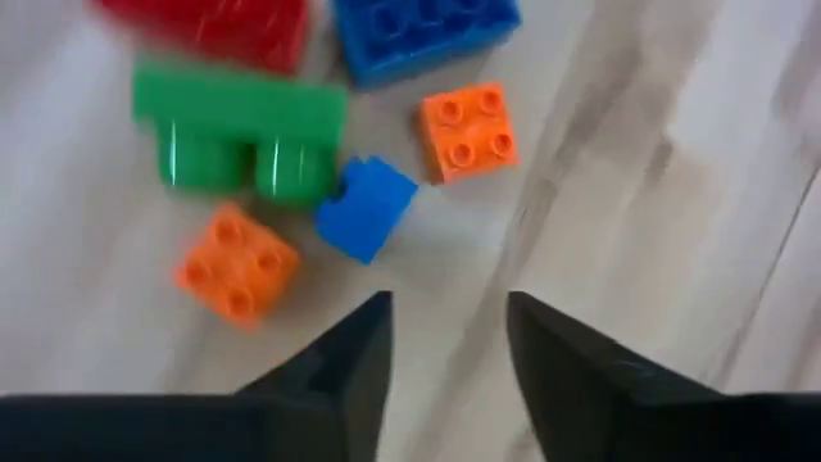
To reach the green brick at pixel x=241, y=131, how far do I go left or right, up or down, forward or back (centimeters)?
Go 6.4cm left, 4.2cm up and 3.6cm forward.
